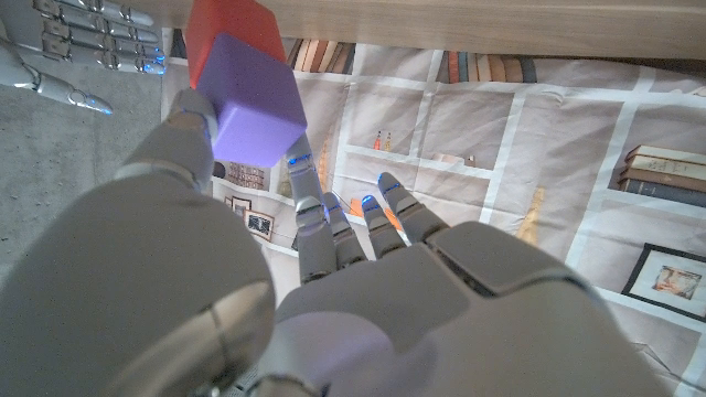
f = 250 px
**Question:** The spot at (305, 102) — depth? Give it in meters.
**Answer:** 0.640

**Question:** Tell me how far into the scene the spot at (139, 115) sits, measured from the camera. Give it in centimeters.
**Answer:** 78.3

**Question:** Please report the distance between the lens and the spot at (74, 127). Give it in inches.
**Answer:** 25.4

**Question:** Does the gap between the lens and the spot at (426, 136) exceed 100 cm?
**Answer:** nope

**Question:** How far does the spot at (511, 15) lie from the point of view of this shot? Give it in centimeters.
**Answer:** 35.0

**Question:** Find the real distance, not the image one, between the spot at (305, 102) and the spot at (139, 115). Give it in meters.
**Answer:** 0.568

